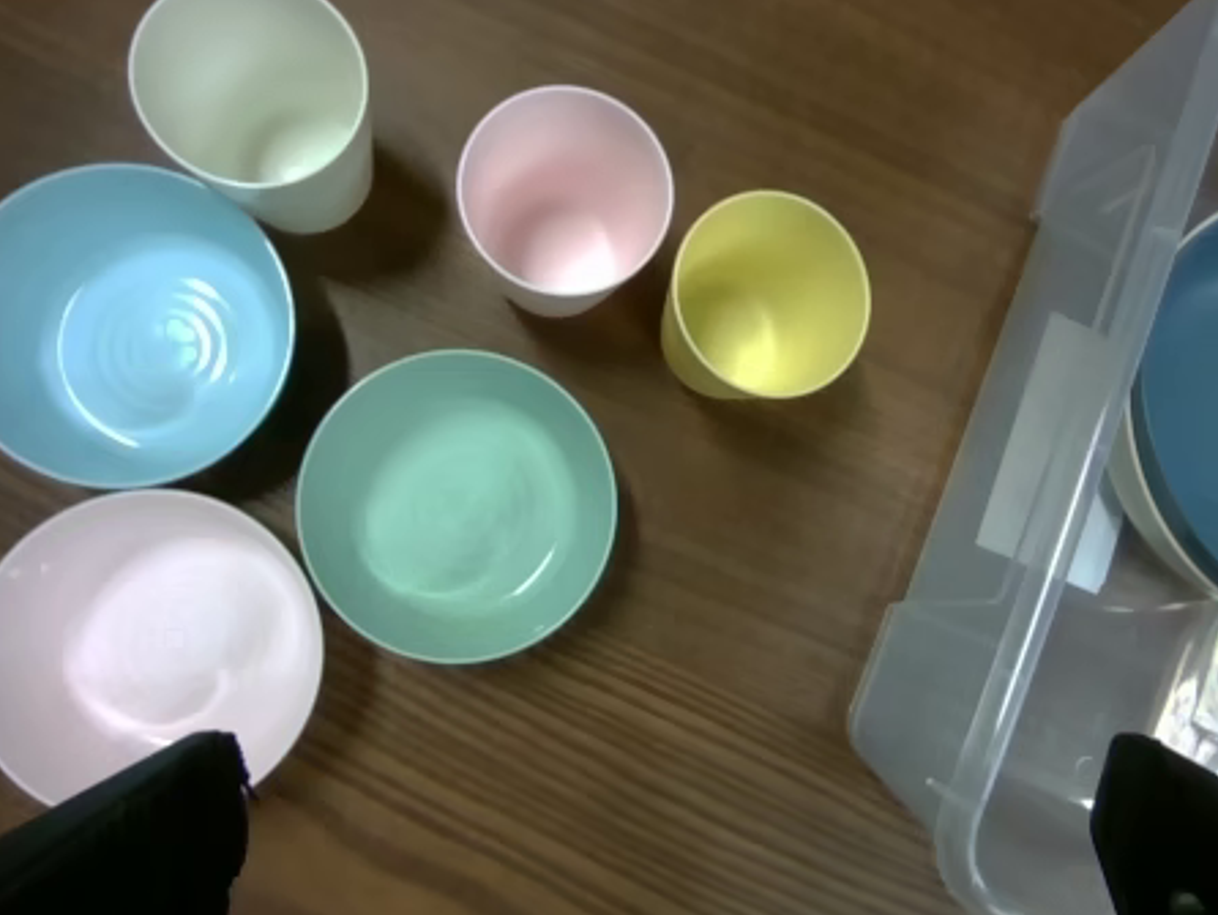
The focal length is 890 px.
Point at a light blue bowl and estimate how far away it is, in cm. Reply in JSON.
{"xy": [118, 293], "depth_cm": 35.9}
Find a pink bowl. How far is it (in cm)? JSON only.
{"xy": [143, 640], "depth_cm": 35.3}
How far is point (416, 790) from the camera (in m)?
0.369
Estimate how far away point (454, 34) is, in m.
0.394
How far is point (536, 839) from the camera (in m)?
0.376
